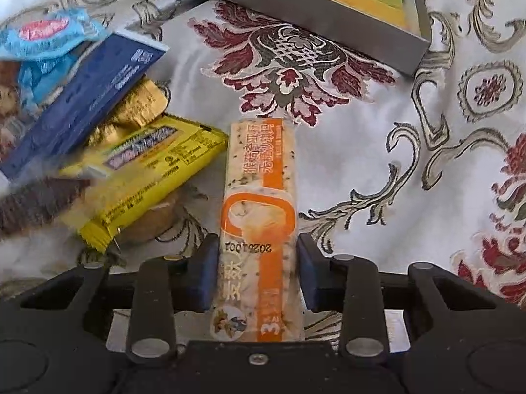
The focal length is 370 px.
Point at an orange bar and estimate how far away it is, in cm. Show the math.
Pixel: (258, 209)
Edge pixels: (220, 229), (298, 229)
Apparent size = 298 - 220 = 78 px
Real size ≈ 3.0 cm
Depth = focal length × real size / apparent size = 370 × 3.0 / 78 = 14.2 cm
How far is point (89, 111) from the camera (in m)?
0.195
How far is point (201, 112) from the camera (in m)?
0.248
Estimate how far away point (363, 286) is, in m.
0.081
